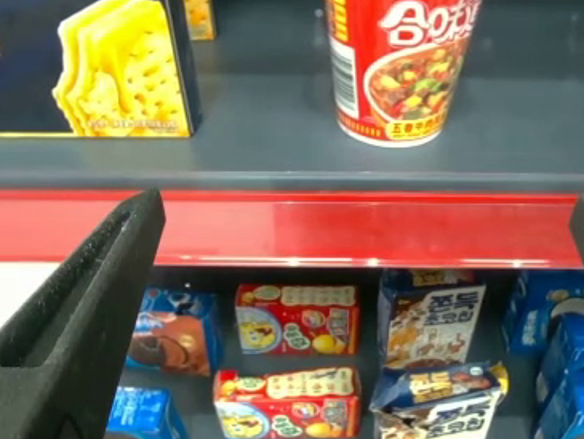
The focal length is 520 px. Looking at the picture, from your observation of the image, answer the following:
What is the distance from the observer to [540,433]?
1.842 feet

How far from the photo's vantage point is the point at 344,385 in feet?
1.831

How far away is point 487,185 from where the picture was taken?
0.274 meters

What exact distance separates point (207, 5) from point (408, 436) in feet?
1.374

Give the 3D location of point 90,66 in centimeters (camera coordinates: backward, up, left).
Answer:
(-29.7, 8.4, 11.0)

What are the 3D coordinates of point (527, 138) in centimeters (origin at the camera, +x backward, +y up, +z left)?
(-30.5, 4.8, -14.1)

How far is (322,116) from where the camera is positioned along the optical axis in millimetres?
334

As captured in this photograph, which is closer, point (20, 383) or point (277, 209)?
point (20, 383)

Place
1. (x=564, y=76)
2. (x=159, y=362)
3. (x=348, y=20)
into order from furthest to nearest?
(x=159, y=362) → (x=564, y=76) → (x=348, y=20)

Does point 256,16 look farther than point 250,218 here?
Yes

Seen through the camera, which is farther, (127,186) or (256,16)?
(256,16)

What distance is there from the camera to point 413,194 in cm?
27.4

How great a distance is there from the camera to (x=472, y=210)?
0.273 m

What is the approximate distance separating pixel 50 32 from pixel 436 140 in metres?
0.219

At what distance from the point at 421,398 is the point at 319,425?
6.25 inches

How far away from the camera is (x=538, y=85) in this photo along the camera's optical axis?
35.6 cm

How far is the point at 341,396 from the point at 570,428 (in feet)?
0.758

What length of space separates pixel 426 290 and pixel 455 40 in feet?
1.157

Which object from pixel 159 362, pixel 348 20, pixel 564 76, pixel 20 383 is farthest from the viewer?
pixel 159 362

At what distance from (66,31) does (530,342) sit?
0.626 m

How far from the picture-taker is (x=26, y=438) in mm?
69

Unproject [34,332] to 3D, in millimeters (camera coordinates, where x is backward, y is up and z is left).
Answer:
(-88, -19, 42)

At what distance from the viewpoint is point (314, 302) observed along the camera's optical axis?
64.9 centimetres
